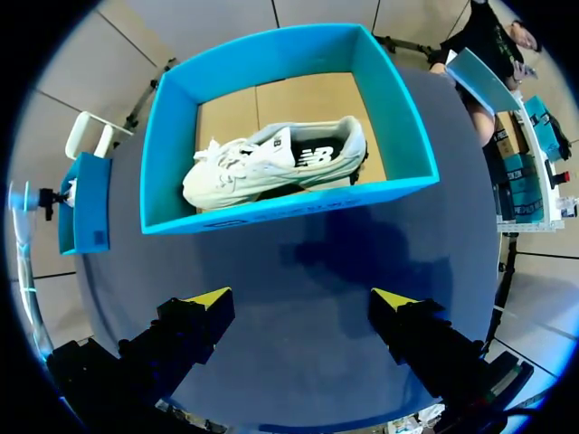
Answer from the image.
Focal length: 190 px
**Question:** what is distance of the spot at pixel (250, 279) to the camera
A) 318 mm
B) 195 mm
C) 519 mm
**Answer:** A) 318 mm

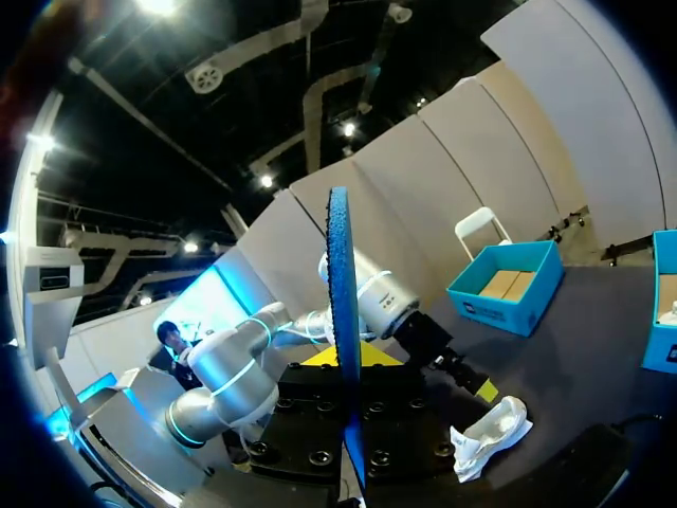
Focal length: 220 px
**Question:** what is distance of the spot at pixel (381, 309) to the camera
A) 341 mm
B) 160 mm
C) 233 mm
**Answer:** A) 341 mm

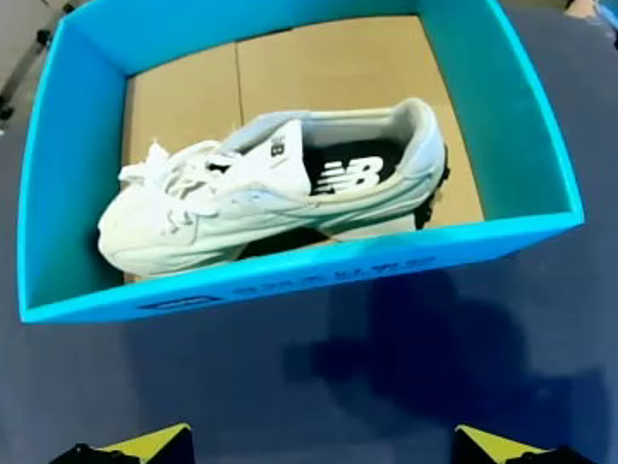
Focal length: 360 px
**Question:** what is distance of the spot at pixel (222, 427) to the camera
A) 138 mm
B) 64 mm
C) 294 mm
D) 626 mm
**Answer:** C) 294 mm

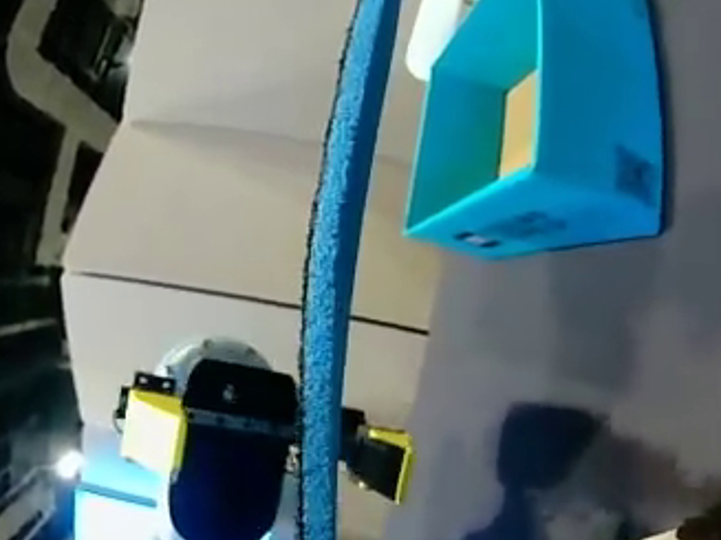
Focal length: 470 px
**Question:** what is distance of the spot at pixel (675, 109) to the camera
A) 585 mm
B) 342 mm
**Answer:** B) 342 mm

